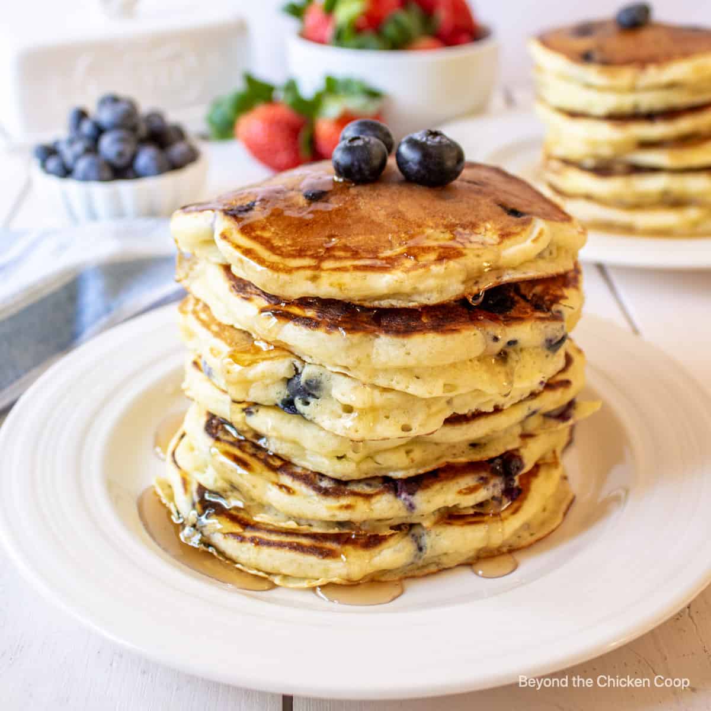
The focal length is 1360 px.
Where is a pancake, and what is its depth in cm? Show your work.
Pixel: (381, 236)
Endpoints: (173, 233), (583, 236)
Size in pixels = √((583 - 173)² + (236 - 233)²) = 410 px
True size ≈ 11.5 cm
Depth = focal length × true size / size in pixels = 1360 × 11.5 / 410 = 38.1 cm
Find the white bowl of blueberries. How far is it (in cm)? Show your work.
Pixel: (120, 163)
Endpoints: (36, 162), (205, 165)
Size in pixels = √((205 - 36)² + (165 - 162)²) = 169 px
True size ≈ 7.0 cm
Depth = focal length × true size / size in pixels = 1360 × 7.0 / 169 = 56.3 cm
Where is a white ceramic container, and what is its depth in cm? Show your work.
Pixel: (406, 77)
Endpoints: (288, 63), (493, 87)
Size in pixels = √((493 - 288)² + (87 - 63)²) = 206 px
True size ≈ 9.5 cm
Depth = focal length × true size / size in pixels = 1360 × 9.5 / 206 = 62.7 cm
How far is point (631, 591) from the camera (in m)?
0.36
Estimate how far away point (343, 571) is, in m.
0.38
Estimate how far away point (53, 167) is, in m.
0.56
